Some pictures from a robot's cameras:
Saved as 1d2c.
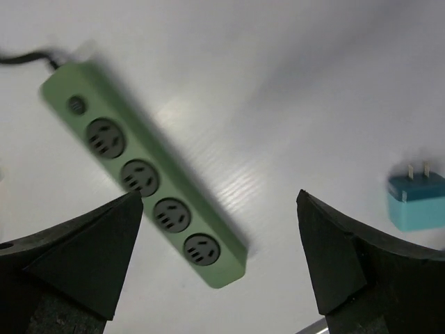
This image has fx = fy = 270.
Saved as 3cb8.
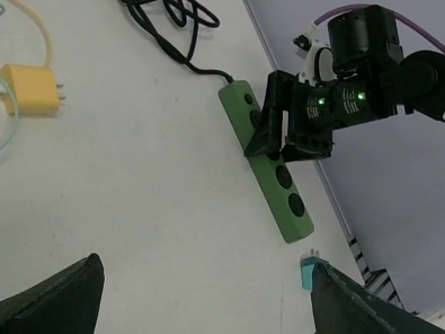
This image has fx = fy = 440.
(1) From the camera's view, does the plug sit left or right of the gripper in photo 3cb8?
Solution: left
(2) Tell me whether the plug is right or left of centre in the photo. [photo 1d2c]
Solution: right
